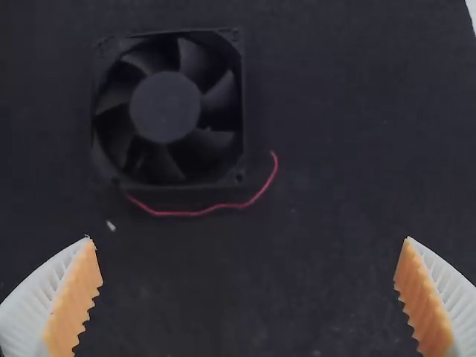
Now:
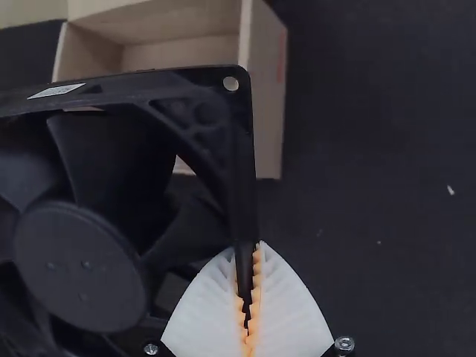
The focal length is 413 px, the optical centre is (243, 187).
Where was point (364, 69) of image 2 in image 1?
[13, 113]
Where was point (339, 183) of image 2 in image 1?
[5, 236]
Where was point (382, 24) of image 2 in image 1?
[32, 56]
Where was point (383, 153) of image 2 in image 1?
[35, 199]
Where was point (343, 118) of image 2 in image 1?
[0, 169]
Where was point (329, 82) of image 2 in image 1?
out of view
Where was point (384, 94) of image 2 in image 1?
[31, 135]
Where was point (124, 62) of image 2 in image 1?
out of view
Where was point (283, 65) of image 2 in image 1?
out of view
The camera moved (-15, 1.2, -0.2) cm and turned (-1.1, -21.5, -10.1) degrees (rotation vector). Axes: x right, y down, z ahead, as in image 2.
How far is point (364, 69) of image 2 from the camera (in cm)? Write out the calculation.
Match in image 1: (13, 113)
Lens distortion: too large to triangulate
Estimated depth ≈ 30.1 cm
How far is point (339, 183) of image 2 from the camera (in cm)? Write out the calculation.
Match in image 1: (5, 236)
Lens distortion: too large to triangulate
Estimated depth ≈ 31.0 cm
